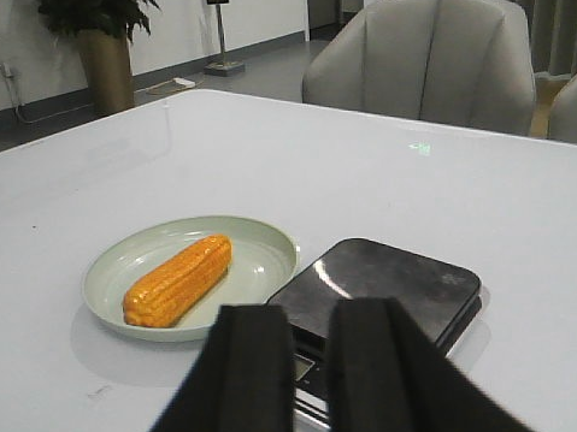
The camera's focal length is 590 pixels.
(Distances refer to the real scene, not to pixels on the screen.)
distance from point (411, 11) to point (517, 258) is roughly 0.797 meters
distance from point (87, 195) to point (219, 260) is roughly 0.314 meters
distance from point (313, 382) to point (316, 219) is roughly 0.287 meters
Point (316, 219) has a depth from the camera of 0.680 meters.
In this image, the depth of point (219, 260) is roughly 0.553 meters.
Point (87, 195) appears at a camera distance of 0.785 meters.
